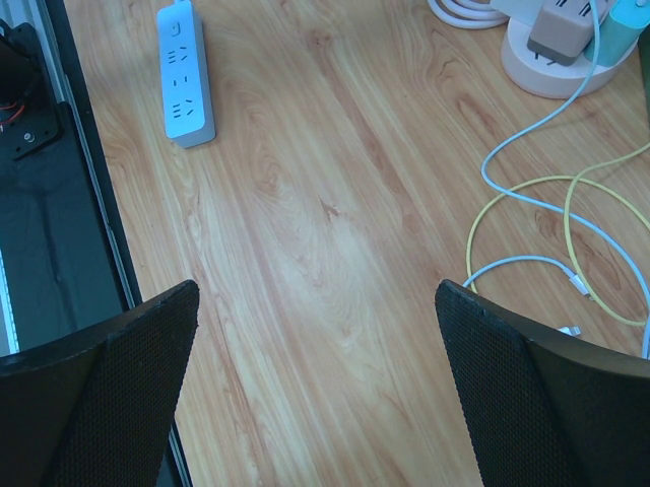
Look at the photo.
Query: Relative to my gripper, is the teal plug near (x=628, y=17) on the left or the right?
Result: Right!
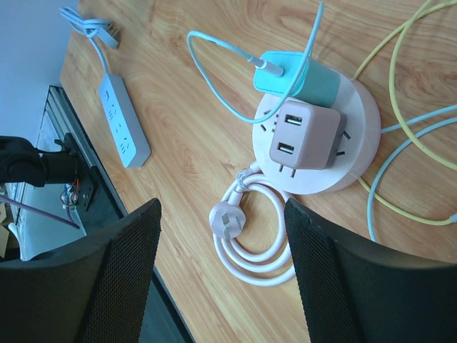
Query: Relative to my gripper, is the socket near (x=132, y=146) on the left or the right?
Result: Left!
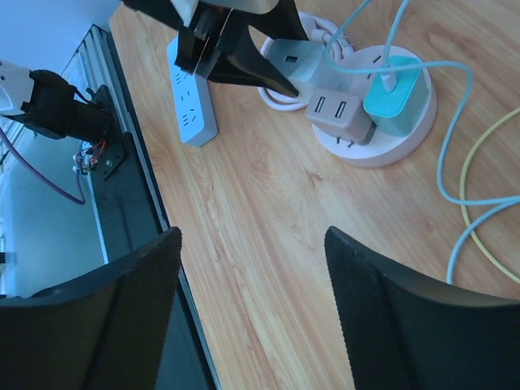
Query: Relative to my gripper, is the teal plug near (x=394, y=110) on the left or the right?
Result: Right!
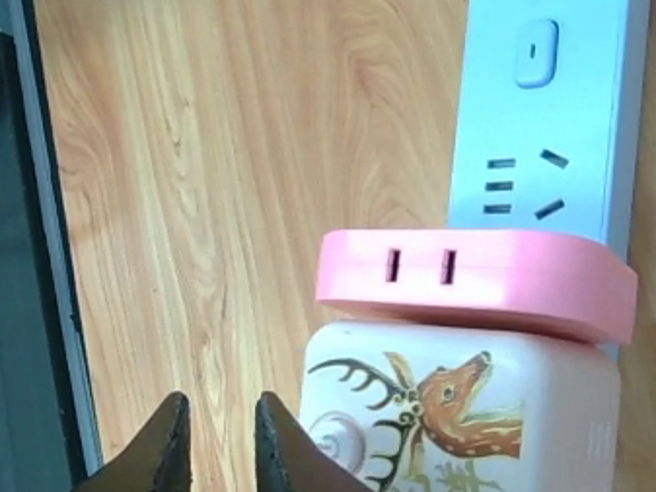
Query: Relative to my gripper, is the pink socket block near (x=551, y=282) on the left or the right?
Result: Right!
